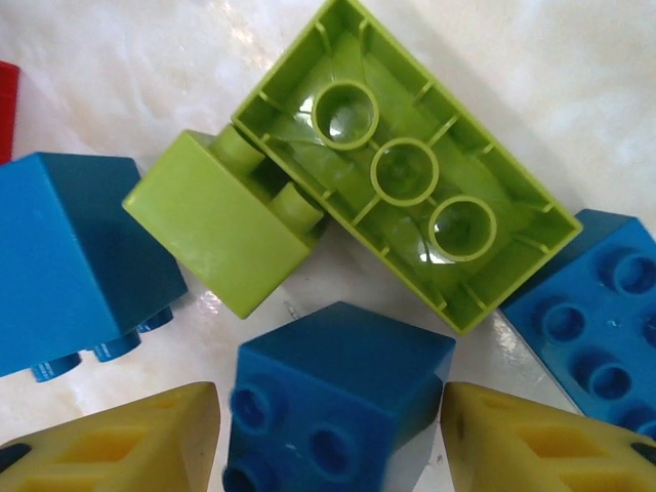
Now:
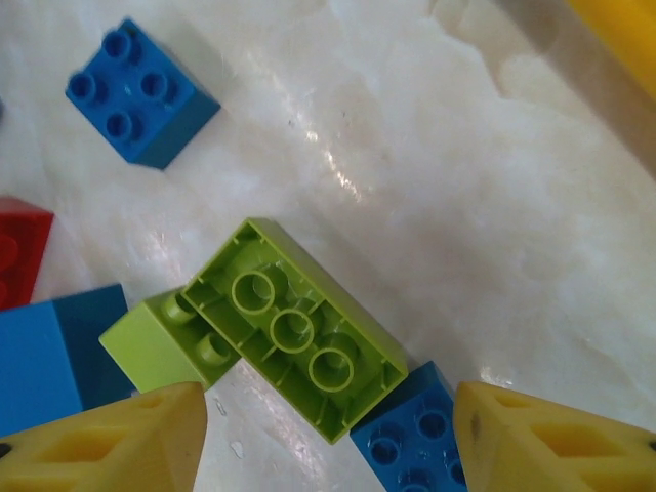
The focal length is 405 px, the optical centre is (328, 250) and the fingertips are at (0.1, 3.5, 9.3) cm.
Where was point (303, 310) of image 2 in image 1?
[422, 139]
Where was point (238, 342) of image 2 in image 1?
[324, 193]
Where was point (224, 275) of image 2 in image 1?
[299, 92]
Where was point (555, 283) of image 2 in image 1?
out of view
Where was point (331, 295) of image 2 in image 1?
[468, 112]
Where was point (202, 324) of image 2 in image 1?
[273, 171]
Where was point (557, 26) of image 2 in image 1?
out of view
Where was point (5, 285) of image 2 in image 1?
out of view
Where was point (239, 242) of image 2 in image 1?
[325, 30]
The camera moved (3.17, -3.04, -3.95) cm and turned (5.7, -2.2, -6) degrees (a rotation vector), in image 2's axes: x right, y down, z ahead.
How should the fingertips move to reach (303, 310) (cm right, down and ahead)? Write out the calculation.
In image 1: (422, 139)
Lens distortion: small
Corrected for the turn = (422, 139) rotated by (-5.7, 2.2, 6) degrees = (445, 191)
Disparity in x = 445 - 303 = 142 px
Pixels from centre = 445 - 328 = 117 px
Depth = (focal length * move right - pixels from centre * move ahead) / disparity = (405 * 3.17 - 117 * (-3.95)) / 142 = (1283.85 - (-462.15)) / 142 = 1746 / 142 = 12.3 cm
Right of the camera = (x - centre x) * depth / focal length = (303 - 328) * 12.3 / 405 = -0.8 cm
Down from the camera = (y - centre y) * depth / focal length = (310 - 250) * 12.3 / 405 = 1.8 cm
Offset = (right, down, depth) - fingertips = (-0.8, 1.8, 12.3) - (0.1, 3.5, 9.3) = (-0.9, -1.7, 3.0) cm
Between the fingers? no
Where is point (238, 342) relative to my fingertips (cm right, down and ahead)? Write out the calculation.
In image 1: (324, 193)
Lens distortion: small
Corrected for the turn = (324, 193) rotated by (-5.7, 2.2, 6) degrees = (343, 234)
Disparity in y = 234 - 342 = -108 px
Pixels from centre = 234 - 250 = -16 px
Depth = (focal length * move down - pixels from centre * move ahead) / disparity = (405 * (-3.04) - (-16) * (-3.95)) / (-108) = (-1231.2 - 63.2) / (-108) = -1294.4 / (-108) = 12.0 cm
Right of the camera = (x - centre x) * depth / focal length = (238 - 328) * 12.0 / 405 = -2.7 cm
Down from the camera = (y - centre y) * depth / focal length = (342 - 250) * 12.0 / 405 = 2.7 cm
Offset = (right, down, depth) - fingertips = (-2.7, 2.7, 12.0) - (0.1, 3.5, 9.3) = (-2.8, -0.8, 2.7) cm
Between the fingers? no
